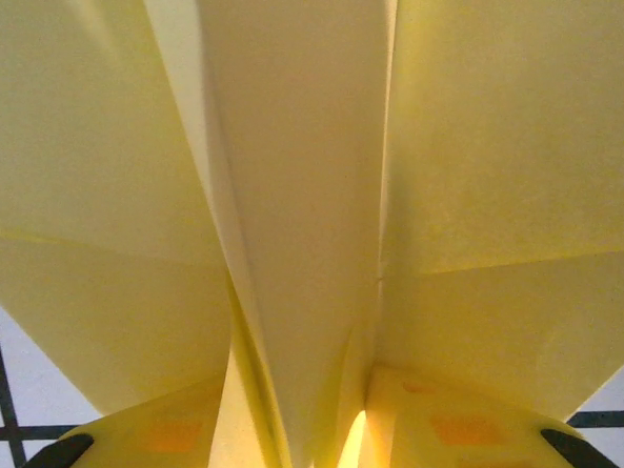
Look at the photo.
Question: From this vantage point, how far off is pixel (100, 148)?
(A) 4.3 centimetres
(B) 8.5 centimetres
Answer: (B)

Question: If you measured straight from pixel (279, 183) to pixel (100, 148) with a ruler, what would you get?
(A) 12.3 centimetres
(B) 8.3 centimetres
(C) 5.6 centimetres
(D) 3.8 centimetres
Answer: (D)

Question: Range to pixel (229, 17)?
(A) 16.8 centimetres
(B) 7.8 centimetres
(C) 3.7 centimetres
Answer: (B)

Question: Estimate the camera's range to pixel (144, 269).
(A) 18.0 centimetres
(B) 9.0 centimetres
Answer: (B)

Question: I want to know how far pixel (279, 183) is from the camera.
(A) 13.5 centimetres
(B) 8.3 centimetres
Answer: (B)

